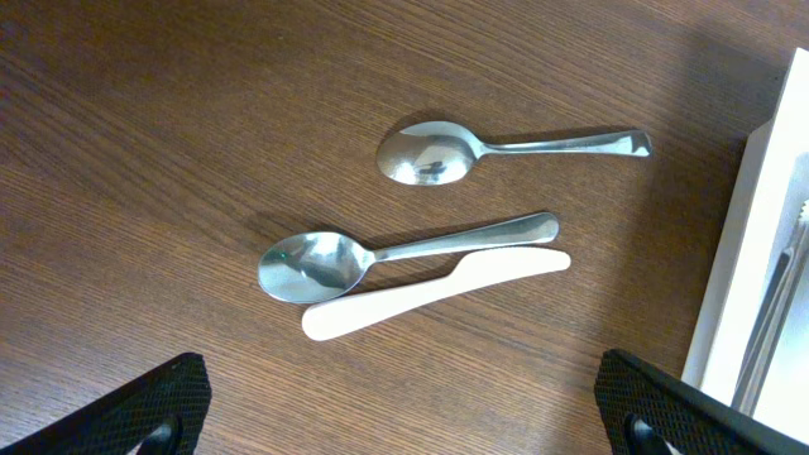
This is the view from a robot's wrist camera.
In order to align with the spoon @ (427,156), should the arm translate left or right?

right

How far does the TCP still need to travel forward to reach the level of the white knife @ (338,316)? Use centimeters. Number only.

12.8

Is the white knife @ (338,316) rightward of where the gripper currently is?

No.

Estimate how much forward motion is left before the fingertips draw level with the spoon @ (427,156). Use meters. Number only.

0.188

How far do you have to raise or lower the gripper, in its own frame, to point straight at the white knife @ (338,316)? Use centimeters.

down by 8.4

